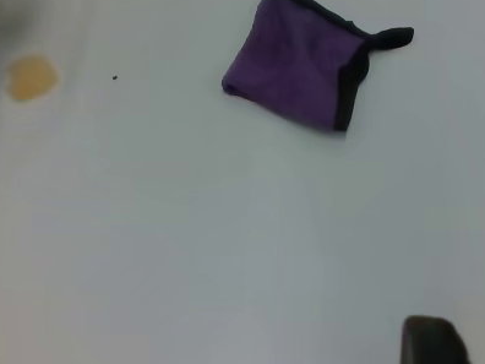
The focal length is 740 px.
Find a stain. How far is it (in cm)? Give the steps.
Position in the image: (33, 76)
Edges: (9, 77), (56, 77)
Apparent size = 56 - 9 = 47 px
Physical size ≈ 3.7 cm
Depth = focal length · physical size / apparent size = 740 · 3.7 / 47 = 58.3 cm
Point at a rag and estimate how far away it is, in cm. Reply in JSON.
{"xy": [299, 71], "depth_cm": 59.4}
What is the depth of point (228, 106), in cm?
58.5
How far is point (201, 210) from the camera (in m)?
0.539
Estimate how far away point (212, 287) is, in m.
0.509
